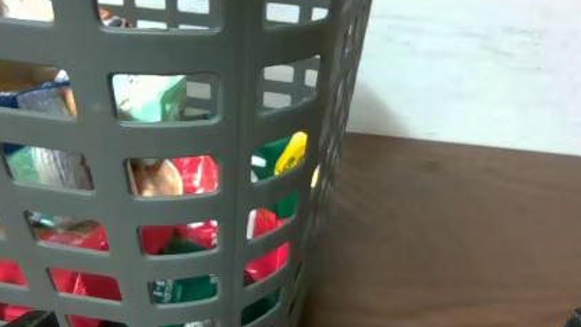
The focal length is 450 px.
Q1. Is point (252, 144) more than 5 cm from where the picture was taken? Write 1 for yes and 0 for no.
A1. 1

Q2. Does the gap between the lens and point (49, 270) exceed 9 cm? Write 1 for yes and 0 for no.
A2. 1

Q3. Let me know the depth of point (427, 63). Answer in centimetres. Just the number.
A3. 57.0

Q4. Is point (393, 14) further away from the camera than point (85, 196)? Write 1 for yes and 0 for no.
A4. 1

Q5. At what distance from the camera does point (342, 265) appear? Answer in centimetres. Just the number.
A5. 37.9

Q6. Depth to point (275, 50), please. Answer in centimetres. Just the number.
A6. 11.2

